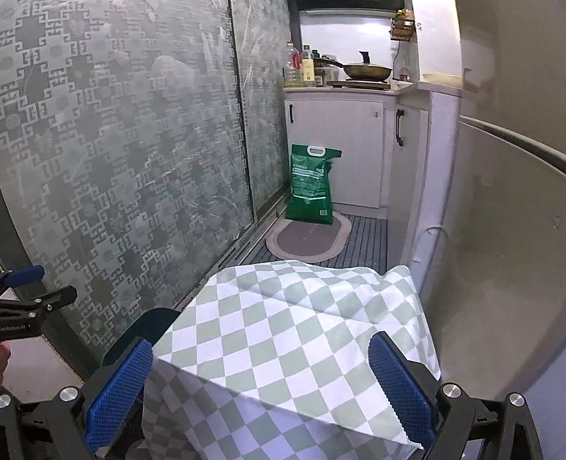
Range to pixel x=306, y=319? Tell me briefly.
Its depth is about 31.3 centimeters.

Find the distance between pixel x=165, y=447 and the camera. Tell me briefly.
Roughly 30.0 centimeters.

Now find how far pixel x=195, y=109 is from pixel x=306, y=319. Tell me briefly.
My estimate is 71.3 centimeters.

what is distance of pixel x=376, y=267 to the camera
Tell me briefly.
The camera is 112.2 centimeters from pixel x=376, y=267.

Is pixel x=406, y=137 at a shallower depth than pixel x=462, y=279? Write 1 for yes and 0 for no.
0

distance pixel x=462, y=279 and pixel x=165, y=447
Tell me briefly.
Roughly 55.5 centimeters.

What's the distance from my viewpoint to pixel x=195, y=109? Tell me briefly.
Estimated at 74.3 centimeters.

